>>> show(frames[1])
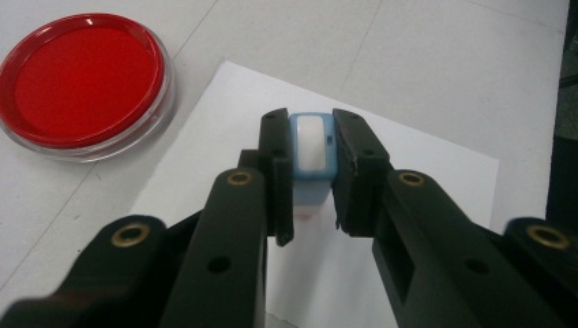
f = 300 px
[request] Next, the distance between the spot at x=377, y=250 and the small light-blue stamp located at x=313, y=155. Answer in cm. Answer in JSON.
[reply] {"value_cm": 3.7}
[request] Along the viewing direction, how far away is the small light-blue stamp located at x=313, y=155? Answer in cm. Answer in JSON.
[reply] {"value_cm": 10.2}
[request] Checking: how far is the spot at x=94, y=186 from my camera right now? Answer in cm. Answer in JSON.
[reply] {"value_cm": 13.5}
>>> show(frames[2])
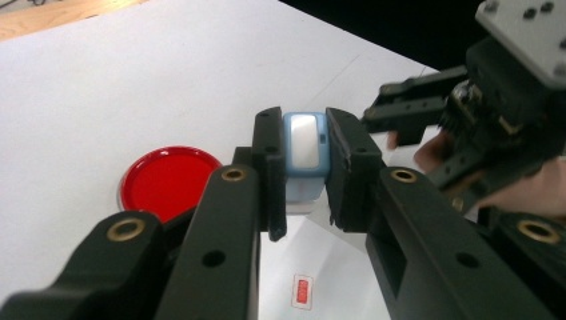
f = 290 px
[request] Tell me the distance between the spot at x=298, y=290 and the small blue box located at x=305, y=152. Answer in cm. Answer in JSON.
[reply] {"value_cm": 13.1}
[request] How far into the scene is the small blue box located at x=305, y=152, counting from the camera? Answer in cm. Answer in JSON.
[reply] {"value_cm": 10.2}
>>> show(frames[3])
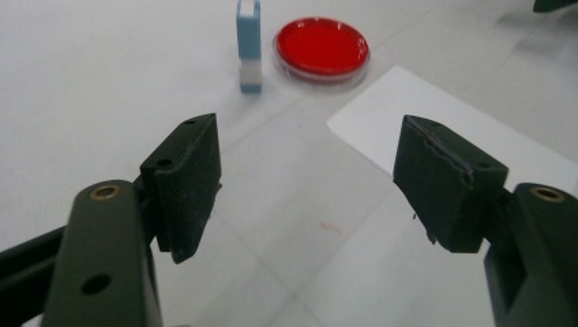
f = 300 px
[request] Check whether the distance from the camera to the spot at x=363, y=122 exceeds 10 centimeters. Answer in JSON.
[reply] {"value": true}
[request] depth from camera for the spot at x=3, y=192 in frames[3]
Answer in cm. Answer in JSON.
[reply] {"value_cm": 16.3}
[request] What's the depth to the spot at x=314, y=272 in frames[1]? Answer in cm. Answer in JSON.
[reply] {"value_cm": 12.4}
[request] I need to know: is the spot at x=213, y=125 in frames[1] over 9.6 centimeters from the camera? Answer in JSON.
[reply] {"value": true}
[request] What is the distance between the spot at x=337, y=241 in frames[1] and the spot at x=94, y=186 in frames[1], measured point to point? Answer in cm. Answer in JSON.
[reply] {"value_cm": 11.3}
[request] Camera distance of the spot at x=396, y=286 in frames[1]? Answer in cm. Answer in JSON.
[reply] {"value_cm": 7.4}
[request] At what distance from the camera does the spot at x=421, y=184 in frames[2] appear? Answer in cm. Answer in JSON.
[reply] {"value_cm": 7.5}
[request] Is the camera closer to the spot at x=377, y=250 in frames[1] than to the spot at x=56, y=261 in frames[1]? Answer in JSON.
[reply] {"value": true}
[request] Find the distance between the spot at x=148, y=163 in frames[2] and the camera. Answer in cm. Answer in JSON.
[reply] {"value_cm": 22.4}
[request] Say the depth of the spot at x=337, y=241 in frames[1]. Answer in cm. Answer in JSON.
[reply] {"value_cm": 12.9}
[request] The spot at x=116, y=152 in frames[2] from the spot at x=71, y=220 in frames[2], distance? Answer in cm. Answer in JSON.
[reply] {"value_cm": 6.5}
